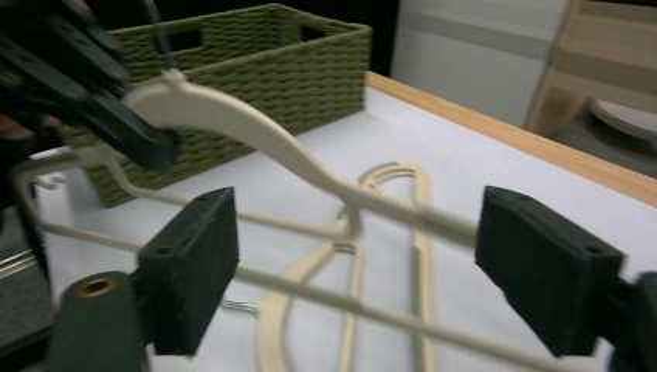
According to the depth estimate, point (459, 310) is 0.253 m from the camera.
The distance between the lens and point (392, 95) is 0.599 m.
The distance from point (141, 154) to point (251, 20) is 0.527 m.
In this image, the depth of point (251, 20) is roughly 0.603 m.
